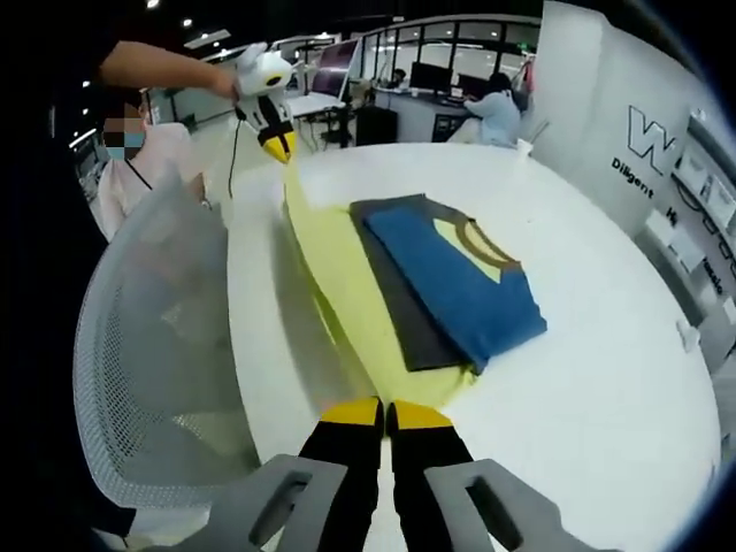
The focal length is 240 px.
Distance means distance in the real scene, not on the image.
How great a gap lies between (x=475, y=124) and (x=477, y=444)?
7.608 feet

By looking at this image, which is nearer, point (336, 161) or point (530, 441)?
point (530, 441)

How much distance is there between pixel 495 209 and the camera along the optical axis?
1.535 feet

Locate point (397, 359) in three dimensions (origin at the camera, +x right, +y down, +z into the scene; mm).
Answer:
(16, 76, 250)

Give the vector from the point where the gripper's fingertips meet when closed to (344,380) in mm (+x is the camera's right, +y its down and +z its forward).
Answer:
(-49, 38, 105)

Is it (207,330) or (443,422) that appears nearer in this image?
(443,422)

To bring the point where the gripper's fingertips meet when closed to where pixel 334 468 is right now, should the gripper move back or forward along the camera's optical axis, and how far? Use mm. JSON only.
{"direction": "back", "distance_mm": 73}

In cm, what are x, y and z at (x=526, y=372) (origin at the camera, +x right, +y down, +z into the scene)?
(17.5, 10.2, 24.6)

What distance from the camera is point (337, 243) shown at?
0.354 meters

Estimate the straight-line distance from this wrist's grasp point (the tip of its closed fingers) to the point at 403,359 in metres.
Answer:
0.125

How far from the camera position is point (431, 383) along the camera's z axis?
23.6 centimetres

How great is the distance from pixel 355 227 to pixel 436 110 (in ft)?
6.711

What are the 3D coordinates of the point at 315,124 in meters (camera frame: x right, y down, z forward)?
(-1.140, -2.796, 3.382)

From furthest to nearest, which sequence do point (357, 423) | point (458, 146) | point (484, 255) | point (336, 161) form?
point (458, 146) > point (336, 161) > point (484, 255) > point (357, 423)

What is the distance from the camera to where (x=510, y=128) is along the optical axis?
60.66 inches

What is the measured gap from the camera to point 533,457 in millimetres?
178

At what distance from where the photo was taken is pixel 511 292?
0.311m

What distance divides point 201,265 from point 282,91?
0.293 m

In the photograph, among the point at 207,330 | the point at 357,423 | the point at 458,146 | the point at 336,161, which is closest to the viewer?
the point at 357,423

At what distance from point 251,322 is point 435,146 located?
0.764 meters

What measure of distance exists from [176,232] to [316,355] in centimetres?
25.3

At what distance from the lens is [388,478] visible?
0.562 feet

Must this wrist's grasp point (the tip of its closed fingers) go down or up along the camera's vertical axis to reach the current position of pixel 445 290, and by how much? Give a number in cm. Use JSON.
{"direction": "up", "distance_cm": 5.2}

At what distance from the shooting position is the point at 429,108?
1732mm

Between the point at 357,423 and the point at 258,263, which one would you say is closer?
the point at 357,423

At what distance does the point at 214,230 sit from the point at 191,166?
3.712m

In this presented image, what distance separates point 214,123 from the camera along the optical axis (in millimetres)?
3692
